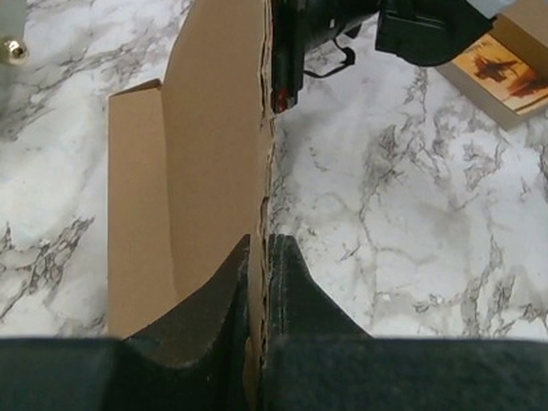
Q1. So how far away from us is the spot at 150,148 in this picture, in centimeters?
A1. 30 centimeters

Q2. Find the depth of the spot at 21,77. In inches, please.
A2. 18 inches

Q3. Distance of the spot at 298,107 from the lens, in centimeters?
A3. 52 centimeters

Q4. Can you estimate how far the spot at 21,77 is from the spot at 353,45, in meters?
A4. 0.35 meters

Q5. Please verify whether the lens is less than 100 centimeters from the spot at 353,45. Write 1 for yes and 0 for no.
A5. 1

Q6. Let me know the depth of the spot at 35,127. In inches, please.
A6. 17 inches

